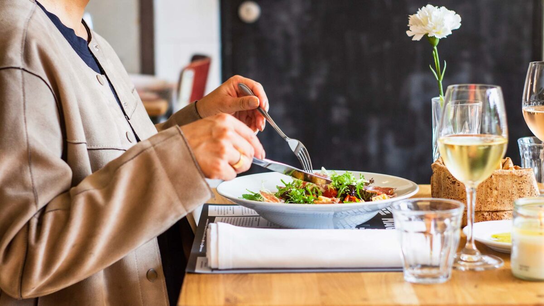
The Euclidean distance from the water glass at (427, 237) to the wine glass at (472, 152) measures 4.3 in.
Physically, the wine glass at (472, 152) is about 8.2 in in length.
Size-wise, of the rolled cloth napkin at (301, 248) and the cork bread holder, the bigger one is the rolled cloth napkin.
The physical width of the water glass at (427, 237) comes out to 2.5 in.
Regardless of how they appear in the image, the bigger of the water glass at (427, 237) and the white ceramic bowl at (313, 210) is the white ceramic bowl.
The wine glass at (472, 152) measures 2.9 in across.
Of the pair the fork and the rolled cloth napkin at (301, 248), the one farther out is the fork.
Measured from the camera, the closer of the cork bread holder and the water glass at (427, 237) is the water glass.
